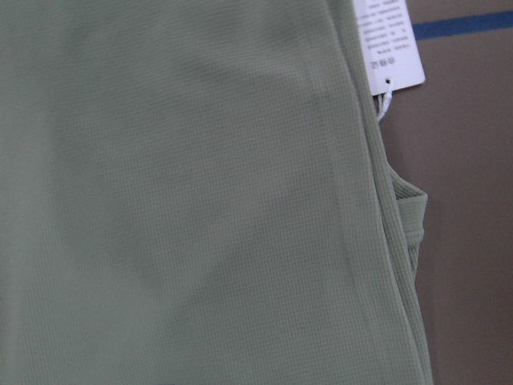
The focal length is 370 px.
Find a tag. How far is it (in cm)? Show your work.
Pixel: (387, 38)
Edges: (362, 48), (413, 36)
Apparent span = sqrt((413 - 362)**2 + (48 - 36)**2) = 52 px
True span ~ 3.1 cm
Distance from the camera = focal length * true span / apparent span = 370 * 3.1 / 52 = 22.1 cm
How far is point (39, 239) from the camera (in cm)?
22.8
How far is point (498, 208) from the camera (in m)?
0.214
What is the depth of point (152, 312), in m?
0.223
